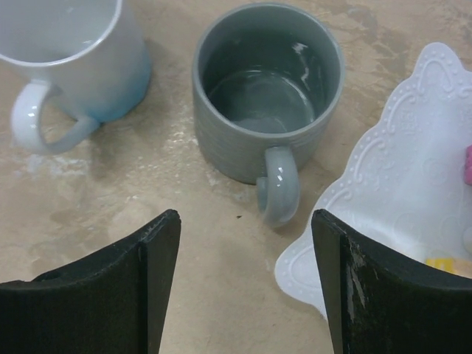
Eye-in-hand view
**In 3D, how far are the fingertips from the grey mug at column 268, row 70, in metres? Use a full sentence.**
The distance separating the grey mug at column 268, row 70 from the fingertips is 0.141 metres.

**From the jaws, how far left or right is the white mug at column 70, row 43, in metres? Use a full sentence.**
Compared with the fingertips, the white mug at column 70, row 43 sits off to the side by 0.142 metres left.

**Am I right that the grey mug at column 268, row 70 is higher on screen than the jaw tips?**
Yes.

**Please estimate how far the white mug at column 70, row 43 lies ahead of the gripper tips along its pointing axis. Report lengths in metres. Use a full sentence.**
The axial distance from the jaws to the white mug at column 70, row 43 is 0.165 metres.

